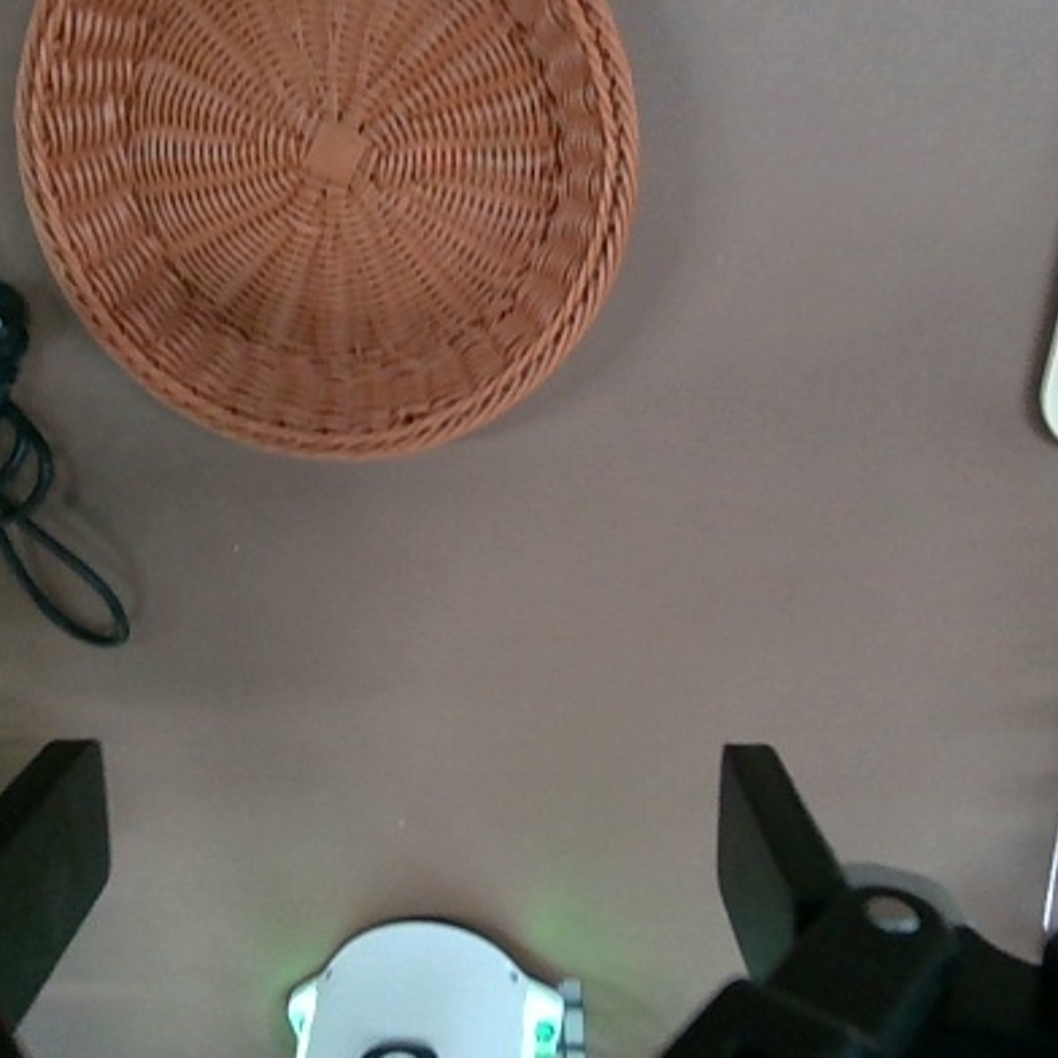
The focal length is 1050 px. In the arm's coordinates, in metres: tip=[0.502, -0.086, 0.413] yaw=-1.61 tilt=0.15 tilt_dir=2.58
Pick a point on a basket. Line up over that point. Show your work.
Basket: pixel (325, 101)
Going straight down, the gripper lands at: (526, 305)
Gap right in the image ≈ -0.099 m
Gap up in the image ≈ 0.099 m
Image right, in the arm's axes = (cos(yaw), sin(yaw)) = (cos(-1.61), sin(-1.61)) = (-0.039, -0.999)
Image up, in the arm's axes = (-sin(yaw), cos(yaw)) = (0.999, -0.039)
Move = gap right × image right + gap up × image up = -0.099 × (-0.039, -0.999) + 0.099 × (0.999, -0.039) = (0.103, 0.095) m
Goal = tip + move = (0.502, -0.086) + (0.103, 0.095) = (0.605, 0.009) m
Distance to move = √(0.103² + 0.095²) = 0.140 m
Lined up before moving (within 0.02 m)? 0.140 ≥ 0.02, so no
